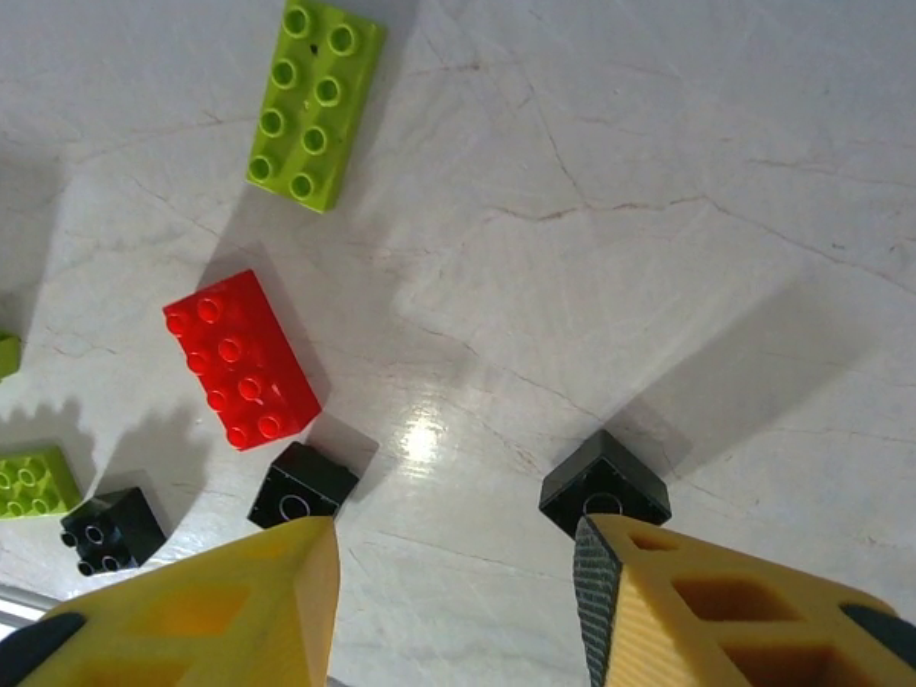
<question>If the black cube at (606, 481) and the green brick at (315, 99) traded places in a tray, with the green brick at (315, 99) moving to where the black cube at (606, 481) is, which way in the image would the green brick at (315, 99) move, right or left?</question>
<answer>Right</answer>
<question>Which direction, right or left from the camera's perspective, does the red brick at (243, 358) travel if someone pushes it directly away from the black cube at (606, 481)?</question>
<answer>Left</answer>
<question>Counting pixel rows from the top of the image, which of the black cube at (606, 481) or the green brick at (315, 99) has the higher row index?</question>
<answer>The black cube</answer>
